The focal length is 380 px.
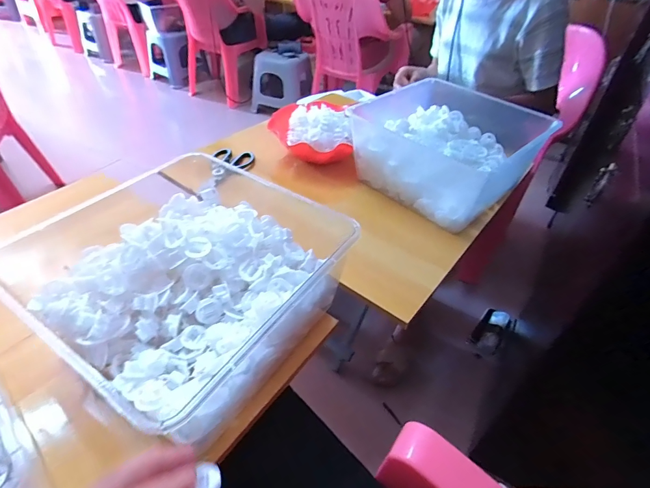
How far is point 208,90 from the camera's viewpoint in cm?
236.4

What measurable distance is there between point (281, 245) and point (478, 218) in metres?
0.40

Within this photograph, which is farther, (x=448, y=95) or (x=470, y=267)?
(x=470, y=267)

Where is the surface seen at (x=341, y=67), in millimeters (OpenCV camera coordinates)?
(84, -888, 1920)

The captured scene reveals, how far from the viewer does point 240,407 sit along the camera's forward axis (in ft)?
1.33

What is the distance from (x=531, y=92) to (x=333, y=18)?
109.1 cm

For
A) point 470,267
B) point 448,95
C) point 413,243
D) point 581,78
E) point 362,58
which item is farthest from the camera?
point 362,58

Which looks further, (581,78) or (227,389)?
(581,78)

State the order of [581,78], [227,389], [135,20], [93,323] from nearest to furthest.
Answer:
[227,389], [93,323], [581,78], [135,20]

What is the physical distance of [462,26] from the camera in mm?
1028

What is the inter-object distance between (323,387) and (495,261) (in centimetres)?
92.0

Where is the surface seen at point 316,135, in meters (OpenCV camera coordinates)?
(-0.018, -0.229, 0.800)

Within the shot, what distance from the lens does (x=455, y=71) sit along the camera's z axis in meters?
1.08

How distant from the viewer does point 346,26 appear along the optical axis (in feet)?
5.73

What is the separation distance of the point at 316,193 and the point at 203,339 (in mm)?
414

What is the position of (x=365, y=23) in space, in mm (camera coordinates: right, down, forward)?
(183, -993, 1715)

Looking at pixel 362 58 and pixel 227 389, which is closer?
pixel 227 389

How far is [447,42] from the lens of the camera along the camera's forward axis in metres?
1.09

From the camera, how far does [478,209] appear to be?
0.67 metres

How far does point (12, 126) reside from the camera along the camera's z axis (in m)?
1.34

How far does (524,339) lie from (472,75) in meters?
0.74

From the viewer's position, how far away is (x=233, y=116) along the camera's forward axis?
2354 millimetres

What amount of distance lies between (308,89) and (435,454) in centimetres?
218.4
